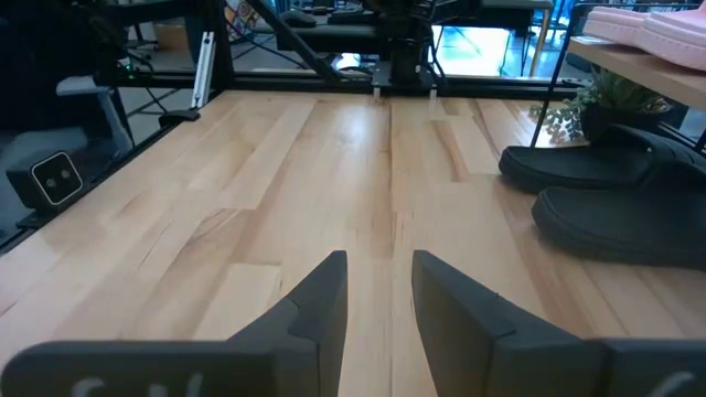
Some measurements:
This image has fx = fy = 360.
Fingertips to the black slide at (611, 164), what's the distance?
Answer:
Measured from the fingertips, the black slide at (611, 164) is 39.5 cm away.
